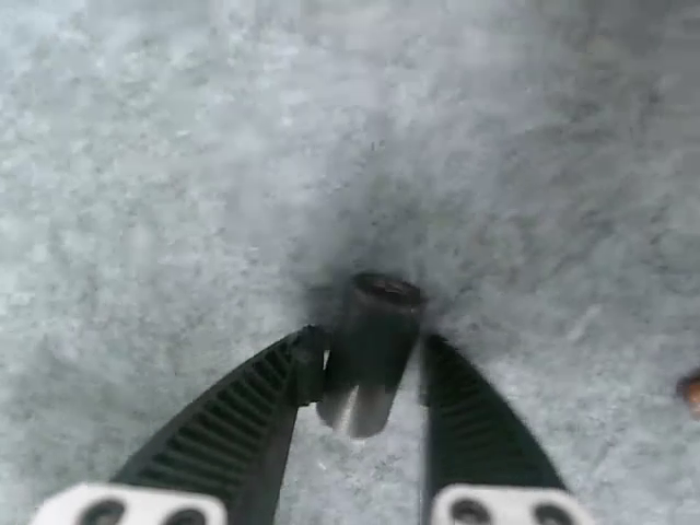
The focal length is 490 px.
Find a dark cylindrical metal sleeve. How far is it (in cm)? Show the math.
Position in the image: (375, 336)
Edge pixels: (342, 431), (395, 279)
Size in pixels = sqrt((395 - 342)^2 + (431 - 279)^2) = 161 px
Real size ≈ 3.6 cm
Distance = focal length * real size / size in pixels = 490 * 3.6 / 161 = 11.0 cm
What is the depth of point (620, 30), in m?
0.099
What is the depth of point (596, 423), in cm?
12.4
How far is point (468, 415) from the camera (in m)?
0.096
